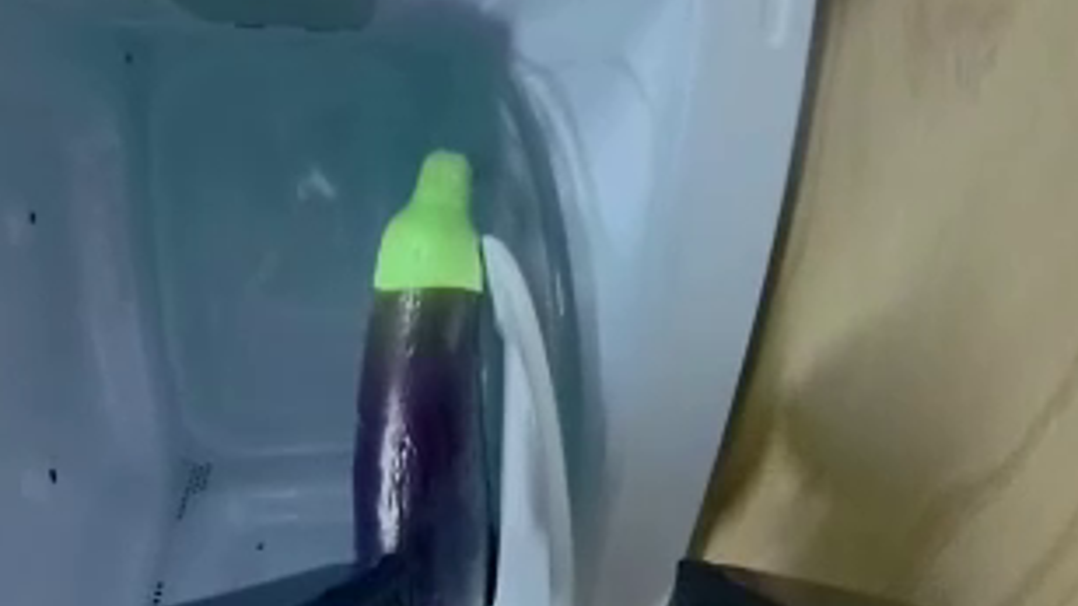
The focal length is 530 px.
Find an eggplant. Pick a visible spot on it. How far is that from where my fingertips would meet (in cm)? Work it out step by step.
Where the fingertips would meet: pixel (495, 546), depth ≈ 10.7 cm
Eggplant: pixel (425, 443), depth ≈ 11.5 cm
Forward = object depth − fingertip depth = 11.5 − 10.7 = 0.8 cm
Right of the fingertips ≈ -1.6 cm
Down from the fingertips ≈ -2.0 cm
Total distance = √(forward² + right² + down²) = √(0.8² + (-1.6)² + (-2.0)²) = 2.7 cm
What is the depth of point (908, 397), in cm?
10.1
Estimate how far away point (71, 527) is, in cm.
19.0
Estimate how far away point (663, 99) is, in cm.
10.2
